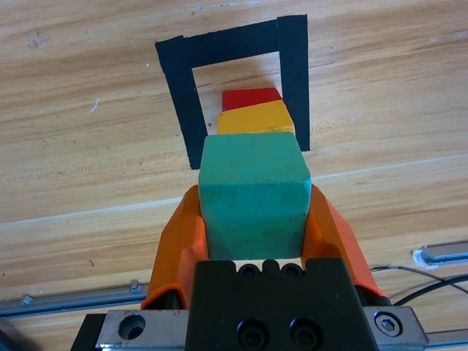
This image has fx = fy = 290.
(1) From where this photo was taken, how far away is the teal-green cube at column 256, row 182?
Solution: It's 10 centimeters away.
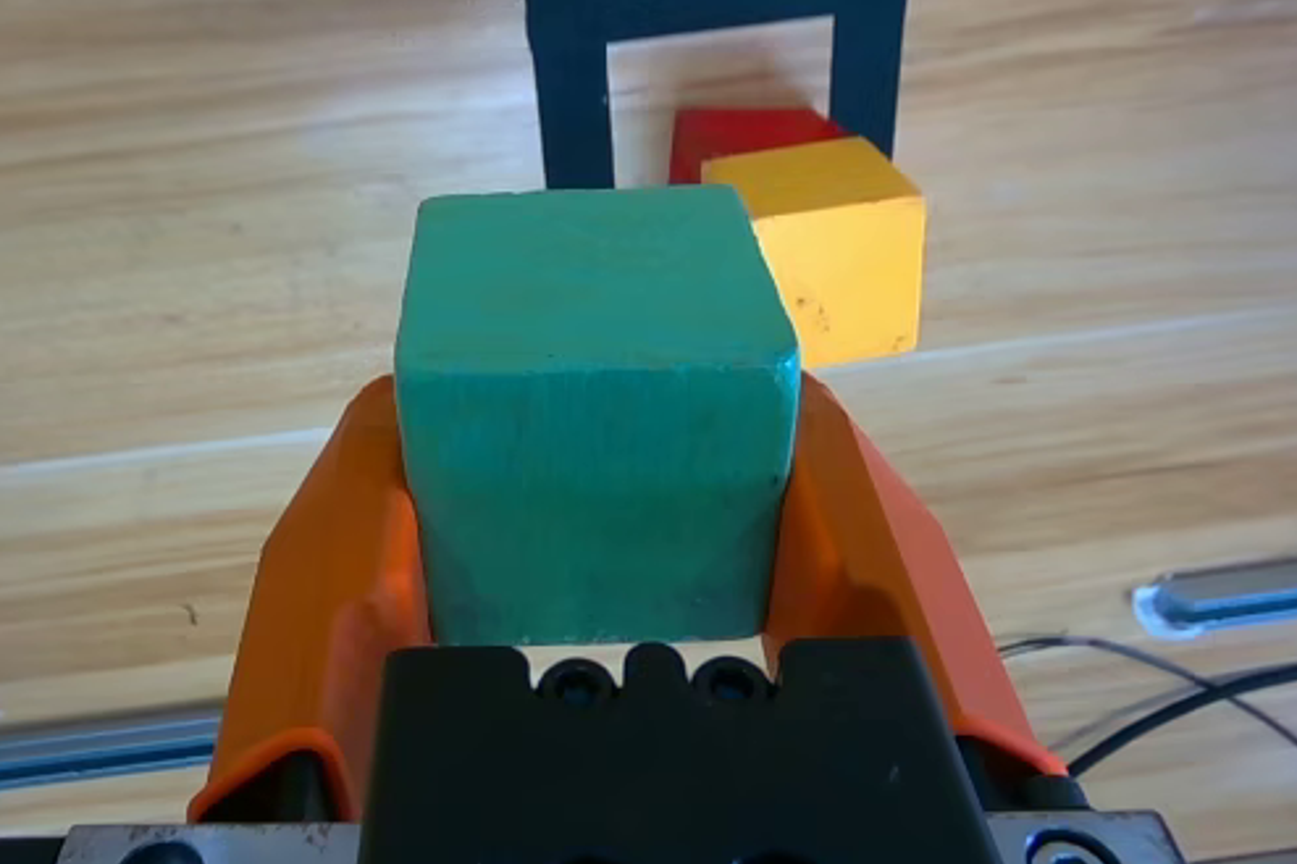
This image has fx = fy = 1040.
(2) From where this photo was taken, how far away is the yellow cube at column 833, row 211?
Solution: It's 22 centimeters away.
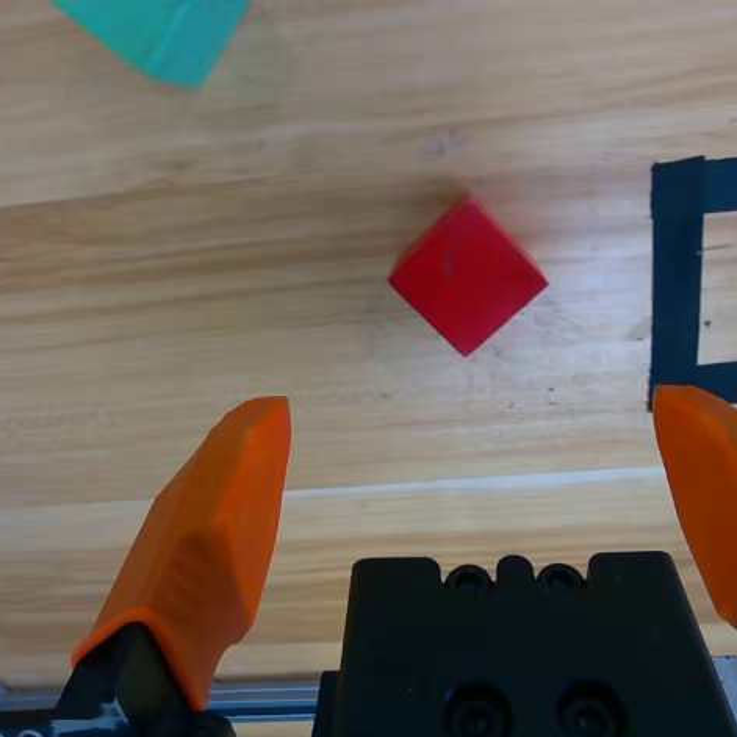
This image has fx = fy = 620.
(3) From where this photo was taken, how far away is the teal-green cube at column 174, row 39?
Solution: It's 19 centimeters away.
